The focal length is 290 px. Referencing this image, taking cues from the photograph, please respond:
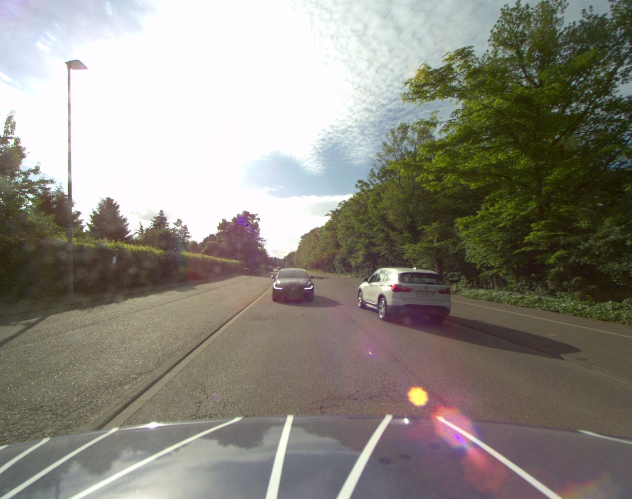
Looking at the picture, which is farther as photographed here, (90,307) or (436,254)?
(436,254)

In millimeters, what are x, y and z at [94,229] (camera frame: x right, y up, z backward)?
(-37244, 3358, -45843)

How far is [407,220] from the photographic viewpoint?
29417 millimetres

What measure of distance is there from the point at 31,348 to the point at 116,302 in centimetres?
649

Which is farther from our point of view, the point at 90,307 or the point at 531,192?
the point at 531,192

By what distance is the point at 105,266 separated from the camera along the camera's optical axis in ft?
41.5

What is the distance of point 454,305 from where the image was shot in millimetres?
6708

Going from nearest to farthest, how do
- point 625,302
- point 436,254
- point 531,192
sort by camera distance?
point 625,302
point 531,192
point 436,254

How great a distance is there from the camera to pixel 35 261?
905 cm

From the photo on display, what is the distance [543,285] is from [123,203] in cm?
5833

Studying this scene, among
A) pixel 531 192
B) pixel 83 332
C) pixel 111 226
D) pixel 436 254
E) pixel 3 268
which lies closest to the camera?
pixel 83 332

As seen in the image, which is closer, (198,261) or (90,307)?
(90,307)

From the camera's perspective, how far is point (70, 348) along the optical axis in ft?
16.4

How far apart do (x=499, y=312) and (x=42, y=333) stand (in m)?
14.0

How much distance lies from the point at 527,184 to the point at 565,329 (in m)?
7.10

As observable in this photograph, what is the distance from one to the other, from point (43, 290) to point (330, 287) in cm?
1769

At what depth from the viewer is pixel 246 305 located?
11.7 metres

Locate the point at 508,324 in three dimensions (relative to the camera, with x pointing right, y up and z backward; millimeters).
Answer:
(5837, -2321, -9389)

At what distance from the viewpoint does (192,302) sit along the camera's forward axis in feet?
38.9

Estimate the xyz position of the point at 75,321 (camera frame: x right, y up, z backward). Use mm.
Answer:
(-6479, -1923, -7145)

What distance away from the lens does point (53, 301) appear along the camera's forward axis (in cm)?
964

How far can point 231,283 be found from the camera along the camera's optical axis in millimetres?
25121

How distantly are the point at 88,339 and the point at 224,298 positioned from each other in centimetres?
850
